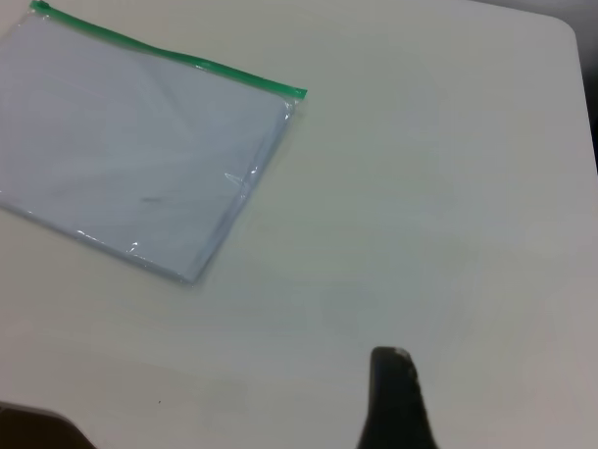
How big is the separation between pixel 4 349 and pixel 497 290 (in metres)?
0.41

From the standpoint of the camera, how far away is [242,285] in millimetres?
506

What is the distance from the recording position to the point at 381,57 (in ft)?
2.19

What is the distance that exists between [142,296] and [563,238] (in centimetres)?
38.6

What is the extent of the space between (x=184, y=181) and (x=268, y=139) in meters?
0.10

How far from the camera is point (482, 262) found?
0.54 m

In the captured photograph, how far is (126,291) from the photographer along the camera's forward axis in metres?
0.49

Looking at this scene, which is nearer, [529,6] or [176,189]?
[176,189]

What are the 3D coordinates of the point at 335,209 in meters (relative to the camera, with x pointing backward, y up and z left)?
(-0.556, 0.014, -0.034)

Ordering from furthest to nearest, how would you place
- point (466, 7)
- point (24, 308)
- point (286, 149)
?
1. point (466, 7)
2. point (286, 149)
3. point (24, 308)

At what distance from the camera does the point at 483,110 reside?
2.108 feet

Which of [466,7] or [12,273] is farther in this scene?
[466,7]

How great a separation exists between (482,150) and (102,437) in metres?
0.44

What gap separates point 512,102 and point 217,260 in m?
0.37

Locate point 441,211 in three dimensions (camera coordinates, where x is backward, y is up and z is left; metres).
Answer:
(-0.568, 0.013, -0.135)

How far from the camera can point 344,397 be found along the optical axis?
1.526ft

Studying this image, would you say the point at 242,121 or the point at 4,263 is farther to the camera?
the point at 242,121

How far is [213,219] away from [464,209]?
0.779 ft

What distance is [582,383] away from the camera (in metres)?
0.49

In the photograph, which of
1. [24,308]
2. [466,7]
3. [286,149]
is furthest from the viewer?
[466,7]

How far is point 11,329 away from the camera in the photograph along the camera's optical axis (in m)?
0.47

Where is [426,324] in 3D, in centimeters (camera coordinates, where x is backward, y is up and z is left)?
(-50.5, -8.5, -10.7)

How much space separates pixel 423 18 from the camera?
2.335ft
